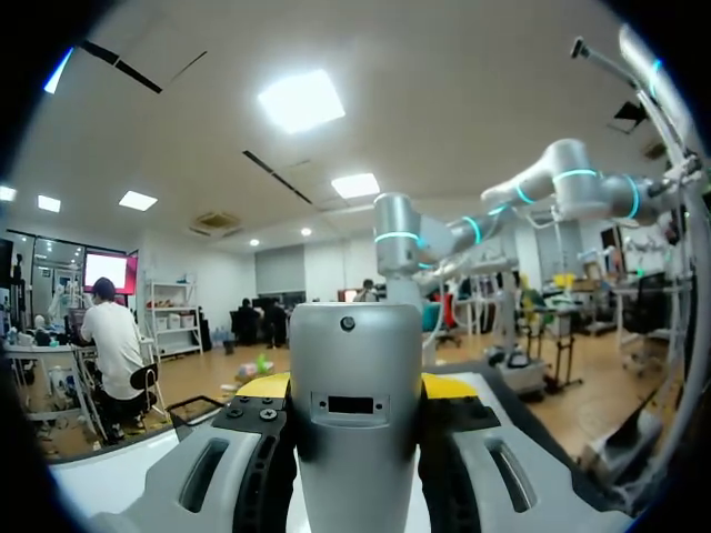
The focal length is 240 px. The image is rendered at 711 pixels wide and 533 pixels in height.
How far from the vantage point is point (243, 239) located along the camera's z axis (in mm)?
4761

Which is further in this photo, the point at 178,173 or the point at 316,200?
the point at 316,200

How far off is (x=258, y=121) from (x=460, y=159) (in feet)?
7.94

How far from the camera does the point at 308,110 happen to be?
160.8cm

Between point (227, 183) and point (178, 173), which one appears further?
point (227, 183)

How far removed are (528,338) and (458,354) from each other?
128.6 cm

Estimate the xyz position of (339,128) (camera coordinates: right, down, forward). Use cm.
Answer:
(-21.7, -145.7, 200.4)

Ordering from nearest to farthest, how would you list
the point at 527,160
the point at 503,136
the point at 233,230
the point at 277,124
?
the point at 277,124, the point at 503,136, the point at 527,160, the point at 233,230

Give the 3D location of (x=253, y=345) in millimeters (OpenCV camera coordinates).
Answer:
(-2464, 1629, 4837)

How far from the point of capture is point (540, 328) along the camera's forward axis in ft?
6.40

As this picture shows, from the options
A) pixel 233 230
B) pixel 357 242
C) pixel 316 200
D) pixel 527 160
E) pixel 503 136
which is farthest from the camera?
pixel 357 242

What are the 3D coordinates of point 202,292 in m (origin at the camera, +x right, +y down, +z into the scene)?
(-3.551, 0.395, 4.408)

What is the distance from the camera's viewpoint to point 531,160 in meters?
2.34

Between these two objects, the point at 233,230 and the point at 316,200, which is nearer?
the point at 316,200

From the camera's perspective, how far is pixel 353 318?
0.244 ft

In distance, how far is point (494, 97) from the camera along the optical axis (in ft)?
4.67

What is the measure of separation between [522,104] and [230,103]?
266.7 centimetres

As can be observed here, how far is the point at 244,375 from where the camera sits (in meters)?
2.25

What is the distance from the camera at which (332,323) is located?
0.07m

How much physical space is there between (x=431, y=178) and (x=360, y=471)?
3.54 m

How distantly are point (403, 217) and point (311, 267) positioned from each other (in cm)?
508.6

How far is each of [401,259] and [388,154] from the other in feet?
8.20

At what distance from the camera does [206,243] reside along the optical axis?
463.6 centimetres
